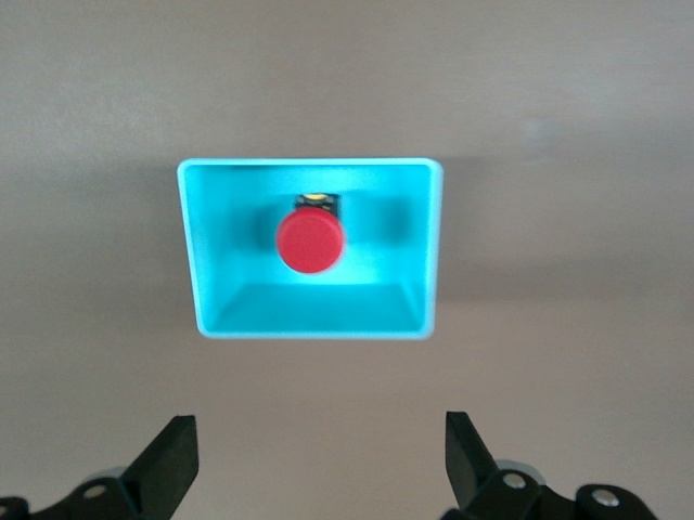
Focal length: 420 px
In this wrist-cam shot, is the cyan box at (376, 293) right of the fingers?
yes
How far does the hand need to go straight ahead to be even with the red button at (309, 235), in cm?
6.6
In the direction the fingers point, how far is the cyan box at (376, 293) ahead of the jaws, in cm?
14.7
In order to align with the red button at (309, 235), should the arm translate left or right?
left
